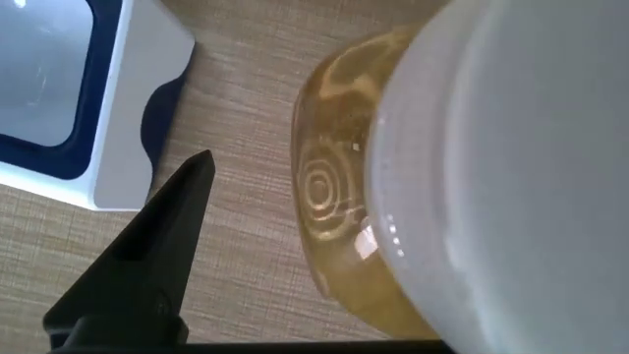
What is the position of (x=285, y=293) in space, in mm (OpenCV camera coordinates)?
(-16, 64, 175)

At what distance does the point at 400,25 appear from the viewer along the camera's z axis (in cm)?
18.1

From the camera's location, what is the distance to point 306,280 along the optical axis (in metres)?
0.176

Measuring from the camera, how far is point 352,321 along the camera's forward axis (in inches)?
6.94

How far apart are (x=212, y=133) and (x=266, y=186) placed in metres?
0.042

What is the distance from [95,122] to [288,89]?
0.309 feet

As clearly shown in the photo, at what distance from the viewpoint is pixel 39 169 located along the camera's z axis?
13.7 cm

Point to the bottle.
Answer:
(345,217)

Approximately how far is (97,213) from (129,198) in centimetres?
2.7

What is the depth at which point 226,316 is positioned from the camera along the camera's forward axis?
17.5 cm

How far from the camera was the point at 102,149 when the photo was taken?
0.470ft

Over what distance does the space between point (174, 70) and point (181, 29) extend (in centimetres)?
2.2

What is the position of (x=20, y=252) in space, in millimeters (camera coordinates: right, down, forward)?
(-162, 42, 175)

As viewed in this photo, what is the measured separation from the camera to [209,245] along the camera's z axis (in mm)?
176

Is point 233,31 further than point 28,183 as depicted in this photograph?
Yes

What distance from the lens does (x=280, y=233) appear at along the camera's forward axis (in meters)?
0.176
